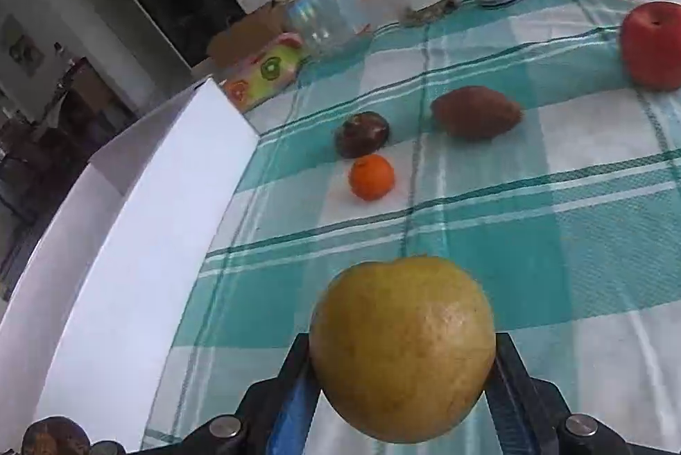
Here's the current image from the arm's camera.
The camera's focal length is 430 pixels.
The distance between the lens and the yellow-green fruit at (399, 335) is 0.089 m.
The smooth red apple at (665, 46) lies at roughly 0.220 m from the camera.
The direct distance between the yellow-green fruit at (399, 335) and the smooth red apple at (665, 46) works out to 0.260 m.
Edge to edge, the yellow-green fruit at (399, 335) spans 0.044 m.
